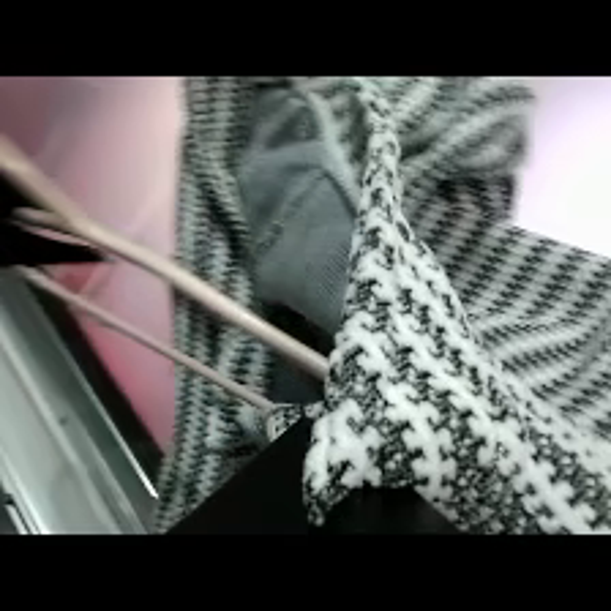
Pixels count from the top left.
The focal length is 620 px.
Question: Estimate how far from the lens the point at (91, 451) is.
A: 7.5 inches B: 32.4 inches C: 12.3 inches D: 19.9 inches
Answer: D: 19.9 inches

Question: Depth of the point at (121, 415) from the viewer?
A: 13.9 inches B: 41.1 inches C: 19.9 inches D: 28.6 inches
Answer: C: 19.9 inches

Question: Please report the distance between the lens and the point at (492, 238).
A: 12.8 inches B: 22.7 inches C: 7.2 inches D: 4.1 inches
Answer: A: 12.8 inches

Question: What's the z-distance of the point at (481, 244) from the camera?
A: 12.9 inches B: 7.0 inches
Answer: A: 12.9 inches

Question: How far away from the viewer does the point at (115, 345) sit?
A: 10.1 inches B: 20.6 inches
Answer: B: 20.6 inches

Question: I'd like the distance from the camera to the point at (473, 200).
A: 6.1 inches B: 28.9 inches C: 13.3 inches
Answer: C: 13.3 inches

Question: How far does the camera sit from the point at (486, 271)?
A: 12.9 inches B: 24.8 inches C: 47.8 inches
Answer: A: 12.9 inches

